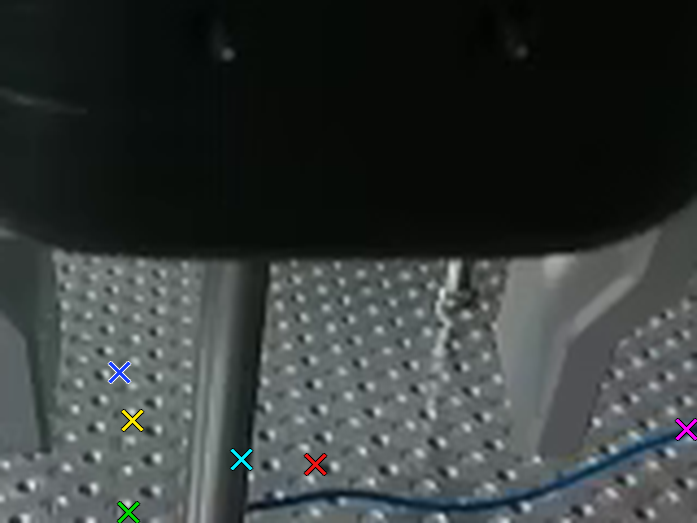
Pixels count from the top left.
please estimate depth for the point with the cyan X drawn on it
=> In camera coordinates, the point with the cyan X drawn on it has a depth of 23.6 cm.
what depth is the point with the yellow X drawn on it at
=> The depth of the point with the yellow X drawn on it is 45.8 cm.
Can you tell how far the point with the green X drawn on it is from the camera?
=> Seen from the camera, the point with the green X drawn on it lies at a depth of 40.4 cm.
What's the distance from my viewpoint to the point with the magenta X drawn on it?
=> From the look of it, the point with the magenta X drawn on it is 49.6 cm from the camera.
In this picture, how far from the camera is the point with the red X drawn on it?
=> The range from the camera to the point with the red X drawn on it is 44.5 cm.
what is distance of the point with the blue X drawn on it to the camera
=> The range from the camera to the point with the blue X drawn on it is 49.0 cm.
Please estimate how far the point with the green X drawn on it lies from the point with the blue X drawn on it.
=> distance from the point with the green X drawn on it to the point with the blue X drawn on it is roughly 9.5 cm
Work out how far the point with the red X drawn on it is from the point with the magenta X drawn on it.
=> The vector from the point with the red X drawn on it to the point with the magenta X drawn on it has a length of 14.2 cm.
